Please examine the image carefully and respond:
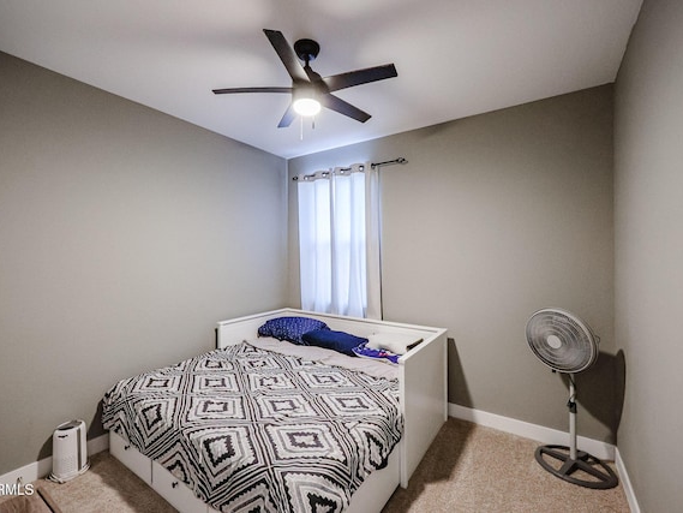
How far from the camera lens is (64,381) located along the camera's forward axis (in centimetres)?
208

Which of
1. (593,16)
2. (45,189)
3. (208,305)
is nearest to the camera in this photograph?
(593,16)

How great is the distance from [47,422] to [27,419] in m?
0.11

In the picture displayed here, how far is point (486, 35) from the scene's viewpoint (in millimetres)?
1782

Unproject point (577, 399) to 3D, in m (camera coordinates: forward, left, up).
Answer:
(2.38, -1.69, -1.03)

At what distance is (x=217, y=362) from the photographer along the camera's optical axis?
2.58 meters

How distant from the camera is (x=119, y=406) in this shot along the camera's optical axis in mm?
2026

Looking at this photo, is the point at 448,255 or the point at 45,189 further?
the point at 448,255

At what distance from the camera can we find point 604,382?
7.52ft

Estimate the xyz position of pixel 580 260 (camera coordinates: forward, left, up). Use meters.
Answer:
(2.36, -1.70, -0.03)

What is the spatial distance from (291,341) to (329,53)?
237 cm

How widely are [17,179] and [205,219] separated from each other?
1295 mm

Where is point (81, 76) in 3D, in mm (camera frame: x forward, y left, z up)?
(2109, 1752, 1208)

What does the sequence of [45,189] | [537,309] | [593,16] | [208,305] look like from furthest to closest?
[208,305]
[537,309]
[45,189]
[593,16]

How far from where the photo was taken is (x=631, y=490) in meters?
1.81

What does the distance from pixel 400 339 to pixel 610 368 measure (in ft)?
4.76

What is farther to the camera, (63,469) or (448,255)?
(448,255)

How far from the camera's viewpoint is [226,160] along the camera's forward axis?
10.4 feet

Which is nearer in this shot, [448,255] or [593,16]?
[593,16]

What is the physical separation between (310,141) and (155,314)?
7.18 ft

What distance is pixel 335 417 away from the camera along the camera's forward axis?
1.74m

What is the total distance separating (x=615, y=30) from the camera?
1.76 m

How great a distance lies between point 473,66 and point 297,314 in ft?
9.15
